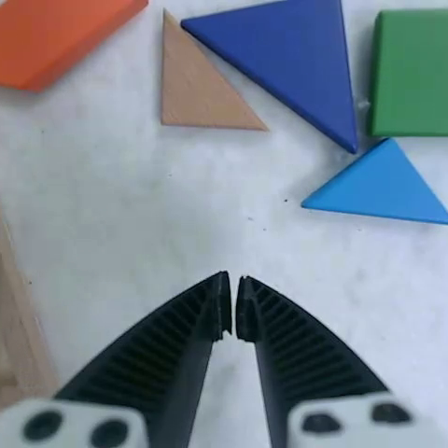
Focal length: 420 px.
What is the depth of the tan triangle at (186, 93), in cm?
13.2
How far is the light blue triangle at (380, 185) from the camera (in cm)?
12.8
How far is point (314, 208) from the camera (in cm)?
13.4
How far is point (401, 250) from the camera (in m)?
0.143
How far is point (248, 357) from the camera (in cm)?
15.5
